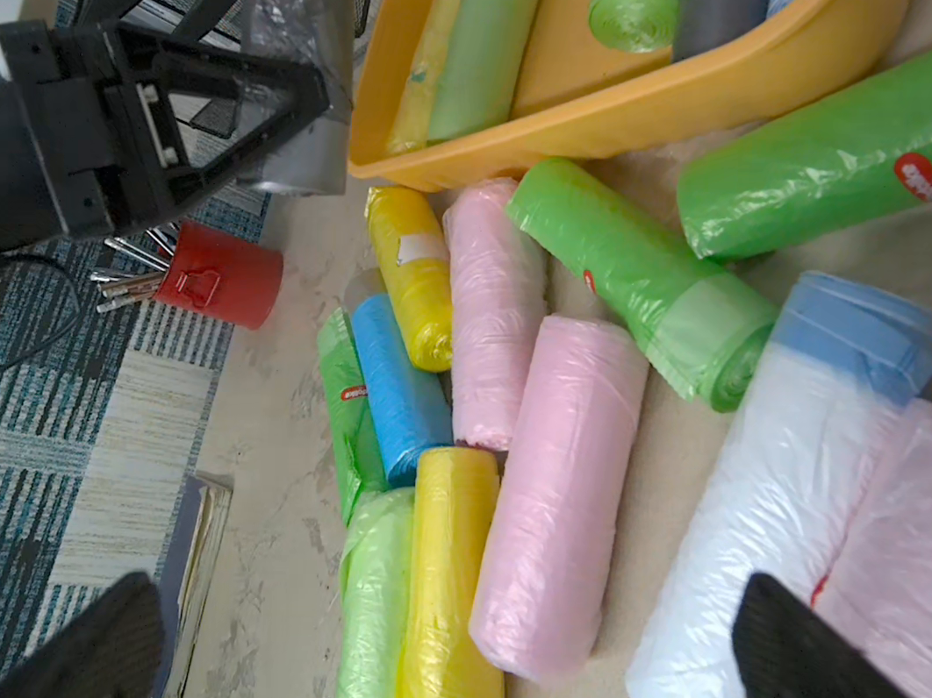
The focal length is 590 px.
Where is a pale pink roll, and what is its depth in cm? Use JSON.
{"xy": [495, 256], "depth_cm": 32.3}
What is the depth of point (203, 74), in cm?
22.2
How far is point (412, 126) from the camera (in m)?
0.428
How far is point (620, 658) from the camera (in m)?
0.247
